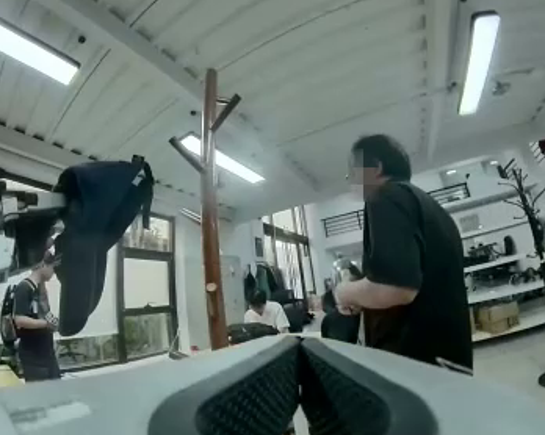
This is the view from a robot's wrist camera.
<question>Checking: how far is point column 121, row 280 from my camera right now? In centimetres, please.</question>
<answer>300.6</answer>
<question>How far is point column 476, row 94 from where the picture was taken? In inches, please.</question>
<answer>58.7</answer>
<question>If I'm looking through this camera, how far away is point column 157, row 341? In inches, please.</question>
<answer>128.2</answer>
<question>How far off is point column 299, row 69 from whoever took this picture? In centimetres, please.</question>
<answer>177.2</answer>
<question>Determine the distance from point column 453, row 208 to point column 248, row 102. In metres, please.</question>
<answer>2.826</answer>
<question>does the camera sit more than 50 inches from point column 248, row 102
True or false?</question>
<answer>true</answer>
